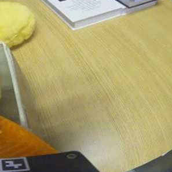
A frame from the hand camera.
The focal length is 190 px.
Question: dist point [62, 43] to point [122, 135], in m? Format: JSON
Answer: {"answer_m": 0.279}

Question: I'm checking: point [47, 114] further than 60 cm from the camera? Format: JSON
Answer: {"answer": false}

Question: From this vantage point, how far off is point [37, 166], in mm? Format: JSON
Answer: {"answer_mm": 76}

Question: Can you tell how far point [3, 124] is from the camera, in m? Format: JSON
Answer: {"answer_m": 0.121}

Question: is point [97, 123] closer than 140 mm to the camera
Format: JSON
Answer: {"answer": false}

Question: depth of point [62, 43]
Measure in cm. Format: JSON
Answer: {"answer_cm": 44.9}

